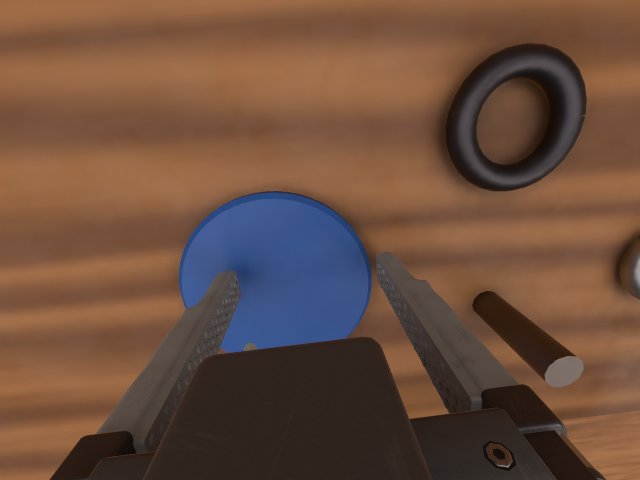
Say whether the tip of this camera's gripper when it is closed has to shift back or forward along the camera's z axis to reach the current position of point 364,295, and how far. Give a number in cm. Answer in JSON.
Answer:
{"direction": "forward", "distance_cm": 1.9}

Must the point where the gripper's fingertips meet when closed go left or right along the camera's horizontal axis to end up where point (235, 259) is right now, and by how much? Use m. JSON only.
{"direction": "left", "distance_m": 0.045}

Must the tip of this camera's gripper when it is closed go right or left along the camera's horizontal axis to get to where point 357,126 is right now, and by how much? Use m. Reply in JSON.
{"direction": "right", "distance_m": 0.028}

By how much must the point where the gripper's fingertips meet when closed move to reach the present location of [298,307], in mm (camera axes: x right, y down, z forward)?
(-7, 24, 19)

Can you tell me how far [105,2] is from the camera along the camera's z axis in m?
0.137

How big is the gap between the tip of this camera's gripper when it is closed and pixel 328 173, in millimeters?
61

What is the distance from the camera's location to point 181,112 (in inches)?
6.07

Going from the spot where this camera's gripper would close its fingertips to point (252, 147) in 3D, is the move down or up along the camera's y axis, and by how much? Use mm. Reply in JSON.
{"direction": "up", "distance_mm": 73}

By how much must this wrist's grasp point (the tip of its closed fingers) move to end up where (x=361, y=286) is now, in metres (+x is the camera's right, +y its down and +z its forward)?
(0.034, 0.010, 0.017)

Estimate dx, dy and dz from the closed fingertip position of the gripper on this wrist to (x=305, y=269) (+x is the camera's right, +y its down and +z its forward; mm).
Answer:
(-2, -2, 11)

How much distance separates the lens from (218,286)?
0.145 m

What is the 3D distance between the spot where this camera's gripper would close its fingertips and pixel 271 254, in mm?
26

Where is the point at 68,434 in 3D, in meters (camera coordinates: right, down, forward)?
(-0.198, 0.153, 0.223)

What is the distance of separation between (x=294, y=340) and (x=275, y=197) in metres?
0.099

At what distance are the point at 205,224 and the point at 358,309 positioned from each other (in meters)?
0.111

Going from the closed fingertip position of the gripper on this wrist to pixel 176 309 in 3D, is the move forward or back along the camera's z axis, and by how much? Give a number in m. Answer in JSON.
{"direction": "forward", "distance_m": 0.025}

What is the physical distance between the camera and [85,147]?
157mm

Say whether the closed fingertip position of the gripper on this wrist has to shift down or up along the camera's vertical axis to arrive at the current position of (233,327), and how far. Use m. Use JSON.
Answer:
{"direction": "down", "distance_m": 0.038}

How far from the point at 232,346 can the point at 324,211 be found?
0.112 m

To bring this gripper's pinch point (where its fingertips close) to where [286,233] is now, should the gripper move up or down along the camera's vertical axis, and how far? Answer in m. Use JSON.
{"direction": "up", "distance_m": 0.024}
